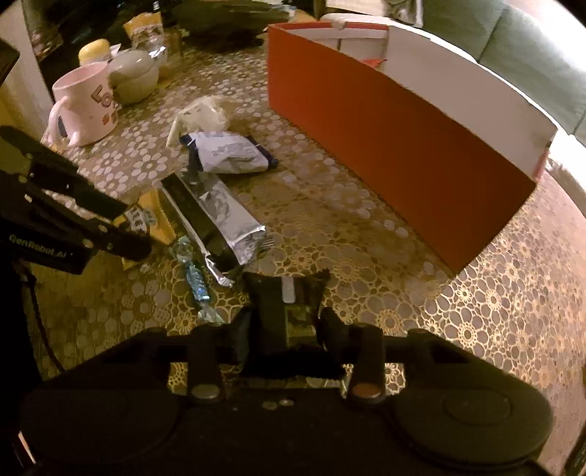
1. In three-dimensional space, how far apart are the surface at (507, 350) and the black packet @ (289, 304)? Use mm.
I'd say 185 millimetres.
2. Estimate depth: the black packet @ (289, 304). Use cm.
About 13.7 centimetres from the camera.
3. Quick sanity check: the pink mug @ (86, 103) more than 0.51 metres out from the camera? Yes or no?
No.
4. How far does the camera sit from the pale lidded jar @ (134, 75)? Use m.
Somewhere near 0.281 metres.
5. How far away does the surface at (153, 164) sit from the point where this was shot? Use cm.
Looks like 24.9 centimetres.
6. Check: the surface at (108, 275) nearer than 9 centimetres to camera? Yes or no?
No.
